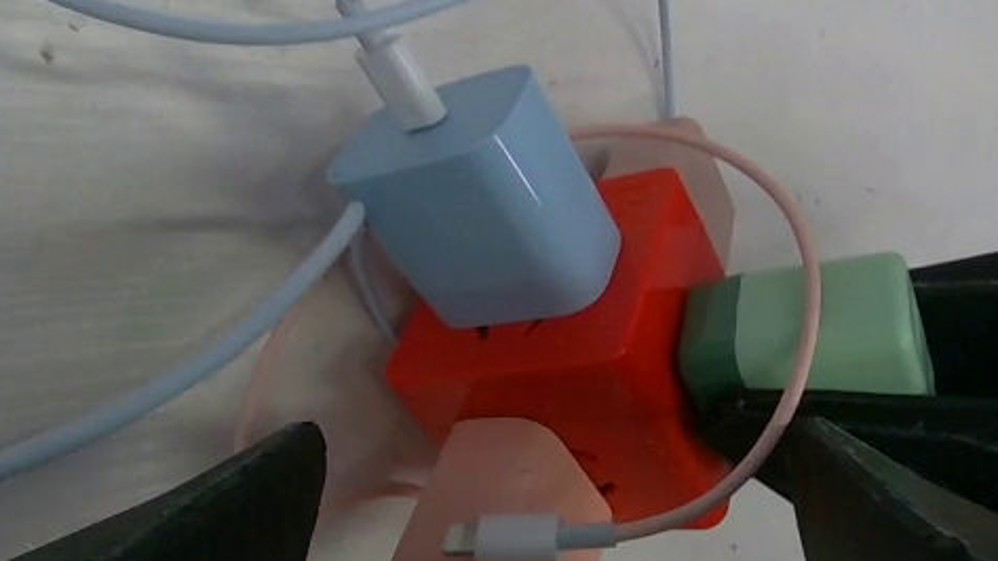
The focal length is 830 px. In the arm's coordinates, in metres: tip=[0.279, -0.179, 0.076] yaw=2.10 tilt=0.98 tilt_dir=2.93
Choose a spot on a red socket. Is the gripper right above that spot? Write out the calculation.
Red socket: pixel (526, 380)
Spot straight below the gripper: (482, 402)
Error right in the image ≈ 0.003 m
Error up in the image ≈ 0.005 m
Image right, in the arm's axes = (cos(yaw), sin(yaw)) = (cos(2.10), sin(2.10)) = (-0.505, 0.863)
Image up, in the arm's axes = (-sin(yaw), cos(yaw)) = (-0.863, -0.505)
Move = error right * image right + error up * image up = 0.003 * (-0.505, 0.863) + 0.005 * (-0.863, -0.505) = (-0.006, 0.000) m
Goal = tip + move = (0.279, -0.179) + (-0.006, 0.000) = (0.273, -0.179) m
Distance to move = sqrt((-0.006)^2 + 0.000^2) = 0.006 m
Lined up (within 0.02 m)? 0.006 < 0.02, so yes
